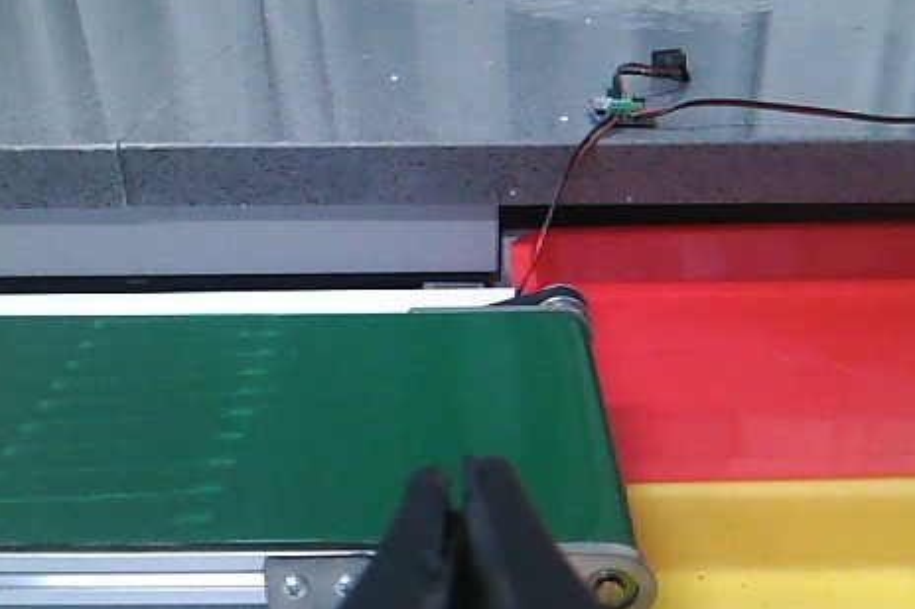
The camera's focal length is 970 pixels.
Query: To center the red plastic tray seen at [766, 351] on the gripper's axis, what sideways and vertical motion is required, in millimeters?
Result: Right: 163 millimeters, down: 151 millimeters
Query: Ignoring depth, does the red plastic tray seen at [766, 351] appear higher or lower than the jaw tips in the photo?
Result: Higher
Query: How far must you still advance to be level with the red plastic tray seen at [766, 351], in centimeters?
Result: About 37.7 centimeters
